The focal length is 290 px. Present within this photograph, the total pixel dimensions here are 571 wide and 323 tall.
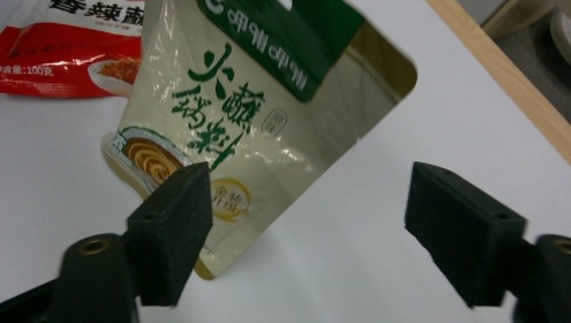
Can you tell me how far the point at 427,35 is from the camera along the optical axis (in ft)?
1.133

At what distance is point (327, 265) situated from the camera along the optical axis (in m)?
0.213

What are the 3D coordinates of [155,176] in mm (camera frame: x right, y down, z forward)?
(-79, 10, 177)

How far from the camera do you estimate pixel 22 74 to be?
0.680 ft

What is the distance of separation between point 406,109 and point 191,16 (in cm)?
22.3

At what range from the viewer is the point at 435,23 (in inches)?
14.10

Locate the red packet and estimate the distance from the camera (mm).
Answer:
(74, 54), 213 mm

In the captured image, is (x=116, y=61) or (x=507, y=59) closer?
(x=116, y=61)

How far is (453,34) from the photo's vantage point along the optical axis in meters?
0.357

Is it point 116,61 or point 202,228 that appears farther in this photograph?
point 116,61

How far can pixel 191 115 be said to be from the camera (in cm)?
15.8

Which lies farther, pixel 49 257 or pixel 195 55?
pixel 49 257

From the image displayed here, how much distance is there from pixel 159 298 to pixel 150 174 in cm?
12.3

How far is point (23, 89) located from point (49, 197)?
82mm

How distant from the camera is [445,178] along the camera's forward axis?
0.280 feet

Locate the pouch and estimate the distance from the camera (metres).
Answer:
(236, 135), 0.154 metres

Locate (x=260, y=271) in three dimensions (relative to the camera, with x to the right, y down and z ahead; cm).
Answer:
(-1.7, 7.6, 20.2)

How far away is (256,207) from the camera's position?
6.58 inches

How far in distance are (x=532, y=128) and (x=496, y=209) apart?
335 millimetres
